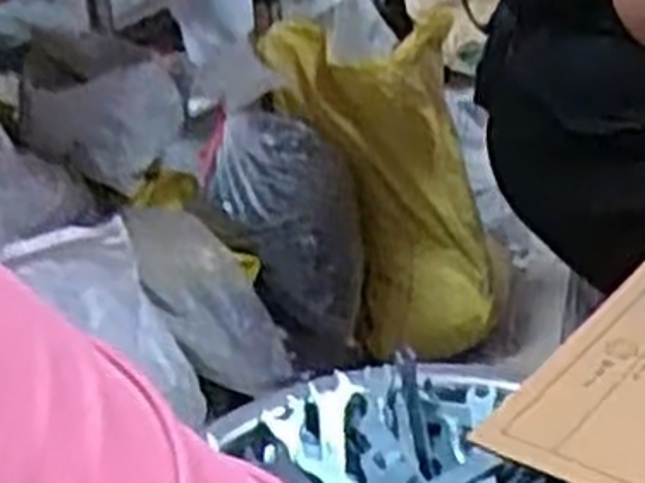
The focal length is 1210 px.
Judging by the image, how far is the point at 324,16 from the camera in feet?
6.295

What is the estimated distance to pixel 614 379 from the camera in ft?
2.023

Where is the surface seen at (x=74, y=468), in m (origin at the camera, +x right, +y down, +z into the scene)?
(-0.043, 0.040, 0.221)

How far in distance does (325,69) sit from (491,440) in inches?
56.48

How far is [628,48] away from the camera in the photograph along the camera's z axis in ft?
3.395

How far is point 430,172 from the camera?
200.7 centimetres

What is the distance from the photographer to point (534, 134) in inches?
45.13

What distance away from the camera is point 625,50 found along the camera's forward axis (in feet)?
3.408

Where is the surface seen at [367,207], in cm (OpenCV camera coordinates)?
(8.0, -5.8, 210.5)

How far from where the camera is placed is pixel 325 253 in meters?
1.825

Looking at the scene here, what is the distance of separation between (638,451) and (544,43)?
661 mm

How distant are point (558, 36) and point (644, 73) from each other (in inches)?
5.15

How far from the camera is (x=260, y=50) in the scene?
1982 mm

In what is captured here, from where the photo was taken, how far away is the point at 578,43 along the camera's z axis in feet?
3.583

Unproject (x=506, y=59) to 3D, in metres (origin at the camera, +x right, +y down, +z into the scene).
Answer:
(0.183, -0.180, 1.201)
